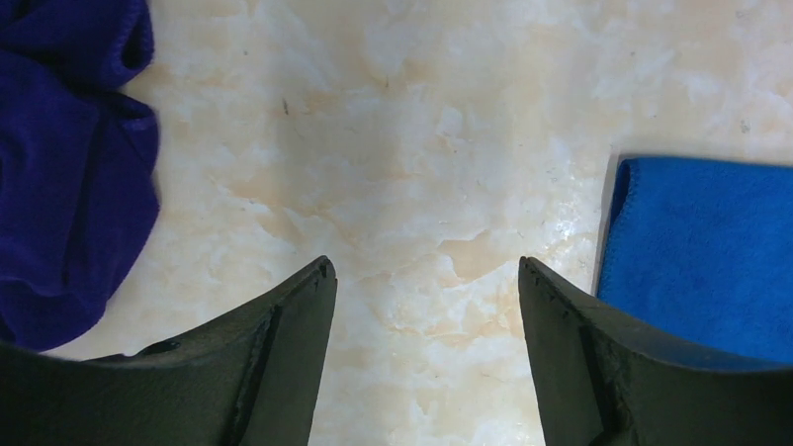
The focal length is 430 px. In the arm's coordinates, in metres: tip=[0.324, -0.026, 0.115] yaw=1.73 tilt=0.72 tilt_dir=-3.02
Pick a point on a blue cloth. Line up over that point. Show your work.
Blue cloth: at (79, 208)
Going straight down, the gripper lands at: (420, 221)
Offset right in the picture: about -0.166 m
Offset up in the picture: about 0.013 m
Picture right, in the arm's axes = (cos(yaw), sin(yaw)) = (cos(1.73), sin(1.73)) = (-0.159, 0.987)
Picture up, in the arm's axes = (-sin(yaw), cos(yaw)) = (-0.987, -0.159)
Move = offset right * picture right + offset up * picture up = -0.166 * (-0.159, 0.987) + 0.013 * (-0.987, -0.159) = (0.014, -0.166) m
Goal = tip + move = (0.324, -0.026) + (0.014, -0.166) = (0.338, -0.192) m
Distance to move = sqrt(0.014^2 + (-0.166)^2) = 0.167 m
Lined up already (within 0.02 m)? 0.167 >= 0.02, so no
